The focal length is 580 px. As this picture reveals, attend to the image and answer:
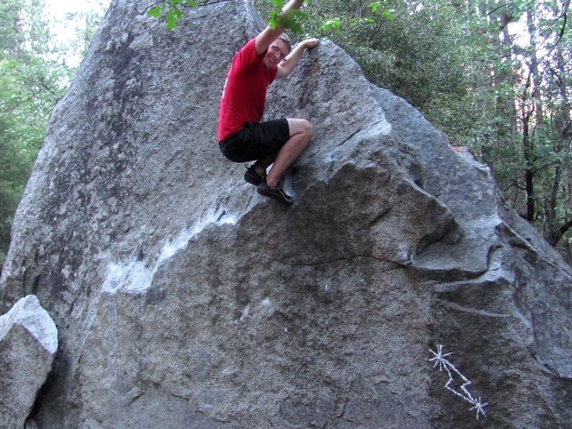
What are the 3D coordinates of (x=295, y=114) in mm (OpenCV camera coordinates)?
(62, -679, 3985)

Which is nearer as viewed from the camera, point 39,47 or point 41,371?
point 41,371

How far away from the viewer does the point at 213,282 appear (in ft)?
12.2

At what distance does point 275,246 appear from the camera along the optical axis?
11.7 ft

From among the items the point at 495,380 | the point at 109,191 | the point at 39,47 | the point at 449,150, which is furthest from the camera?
the point at 39,47

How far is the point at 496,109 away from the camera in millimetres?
10854

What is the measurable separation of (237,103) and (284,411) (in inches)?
73.2

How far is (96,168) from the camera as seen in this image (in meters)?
4.68

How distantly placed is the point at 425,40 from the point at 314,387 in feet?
22.1

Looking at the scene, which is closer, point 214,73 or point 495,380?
point 495,380

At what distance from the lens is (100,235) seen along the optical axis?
447 cm

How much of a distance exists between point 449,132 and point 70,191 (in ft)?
19.2

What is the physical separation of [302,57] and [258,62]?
71 cm

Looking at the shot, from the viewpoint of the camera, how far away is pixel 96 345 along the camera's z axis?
4.04 m

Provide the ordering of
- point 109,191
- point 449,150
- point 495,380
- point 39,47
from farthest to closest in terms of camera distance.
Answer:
point 39,47, point 109,191, point 449,150, point 495,380

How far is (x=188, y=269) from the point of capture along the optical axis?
3802 millimetres

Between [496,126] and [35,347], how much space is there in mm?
8592

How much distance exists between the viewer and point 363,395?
10.8 ft

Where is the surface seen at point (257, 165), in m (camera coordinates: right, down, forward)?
(-0.18, -0.30, 3.58)

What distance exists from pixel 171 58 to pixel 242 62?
1388 mm

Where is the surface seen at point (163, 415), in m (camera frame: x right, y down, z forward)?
(-0.80, 1.30, 3.75)

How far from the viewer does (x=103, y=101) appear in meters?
4.81

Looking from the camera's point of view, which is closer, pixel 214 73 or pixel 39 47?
pixel 214 73
